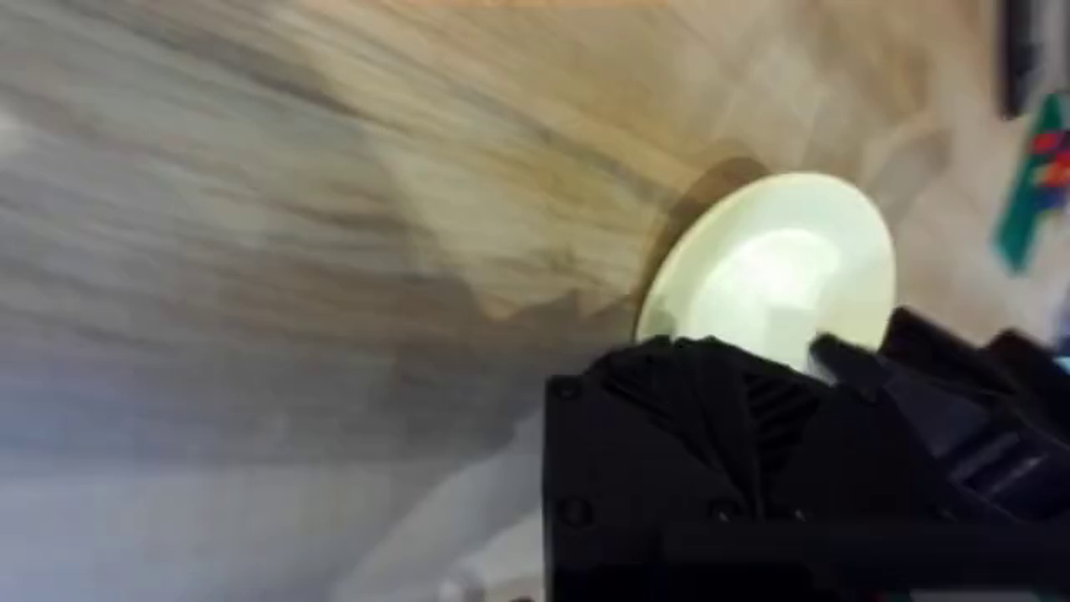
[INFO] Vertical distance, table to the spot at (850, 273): 0.047 meters
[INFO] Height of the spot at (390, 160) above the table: 0.000 meters
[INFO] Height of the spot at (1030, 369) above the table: 0.084 meters
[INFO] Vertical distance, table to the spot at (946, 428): 0.071 meters
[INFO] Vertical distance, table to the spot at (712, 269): 0.026 meters
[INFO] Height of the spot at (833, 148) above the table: 0.000 meters
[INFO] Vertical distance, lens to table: 0.119 meters
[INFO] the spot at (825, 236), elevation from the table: 0.042 meters
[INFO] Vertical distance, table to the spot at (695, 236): 0.018 meters
